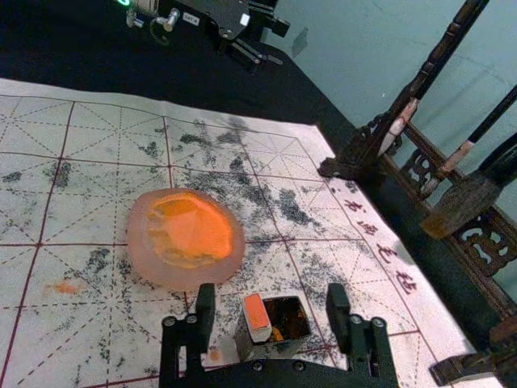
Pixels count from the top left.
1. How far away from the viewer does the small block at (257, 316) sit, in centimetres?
Maybe 17.4 cm.
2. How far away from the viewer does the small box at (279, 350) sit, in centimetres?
Maybe 19.1 cm.
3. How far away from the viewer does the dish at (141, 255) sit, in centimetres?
Maybe 23.1 cm.
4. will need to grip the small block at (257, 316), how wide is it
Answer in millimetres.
That'd be about 12 mm.
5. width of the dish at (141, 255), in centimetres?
It's about 9.5 cm across.
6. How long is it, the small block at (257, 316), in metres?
0.026 m.
